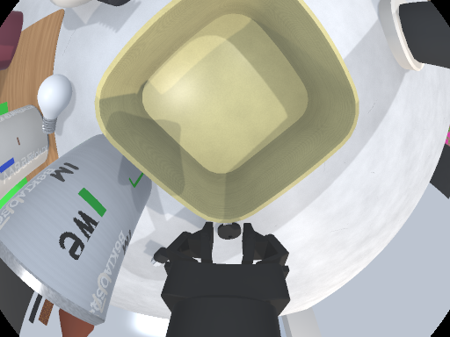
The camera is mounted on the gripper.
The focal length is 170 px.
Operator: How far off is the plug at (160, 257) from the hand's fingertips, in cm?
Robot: 8.7 centimeters
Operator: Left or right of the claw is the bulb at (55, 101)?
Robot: left
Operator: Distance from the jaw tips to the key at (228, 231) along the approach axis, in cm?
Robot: 0.6 centimeters
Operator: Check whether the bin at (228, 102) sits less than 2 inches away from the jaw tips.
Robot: no
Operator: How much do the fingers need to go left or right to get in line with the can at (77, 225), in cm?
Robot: left 5.7 centimeters
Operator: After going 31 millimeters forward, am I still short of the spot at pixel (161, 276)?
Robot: no
